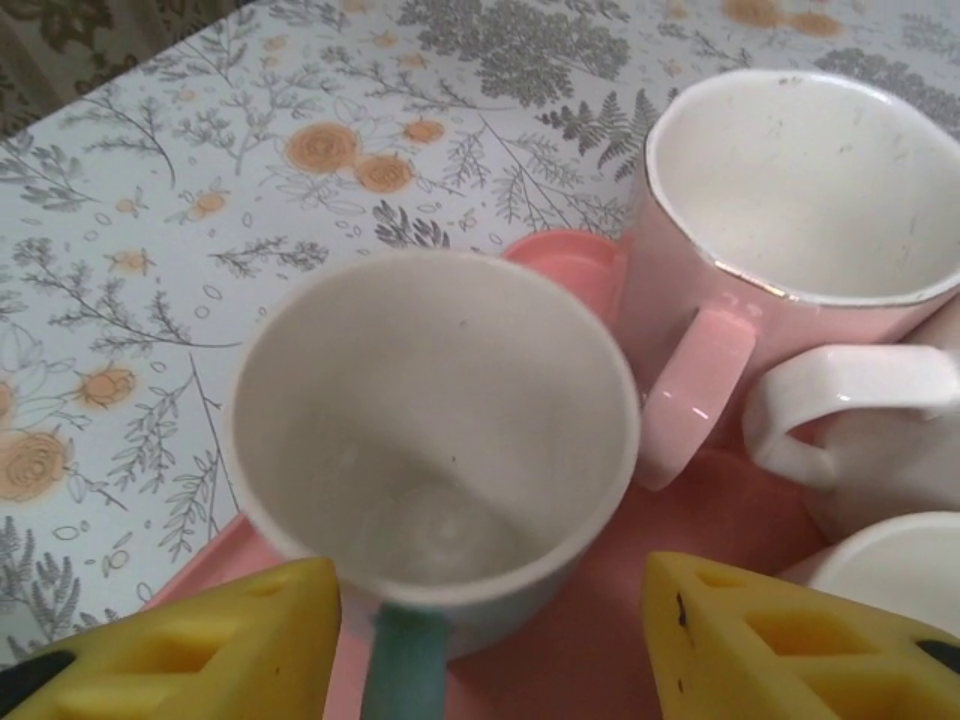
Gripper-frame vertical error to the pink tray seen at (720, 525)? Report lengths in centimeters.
6.9 cm down

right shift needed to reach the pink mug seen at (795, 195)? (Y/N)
Y

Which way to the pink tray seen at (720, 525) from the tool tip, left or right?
Right

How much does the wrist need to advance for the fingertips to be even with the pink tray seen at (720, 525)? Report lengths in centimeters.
9.2 cm

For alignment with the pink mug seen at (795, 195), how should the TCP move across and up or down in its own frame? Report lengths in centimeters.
9.4 cm right and 4.2 cm up

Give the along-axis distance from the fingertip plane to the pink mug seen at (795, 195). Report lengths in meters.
0.110 m

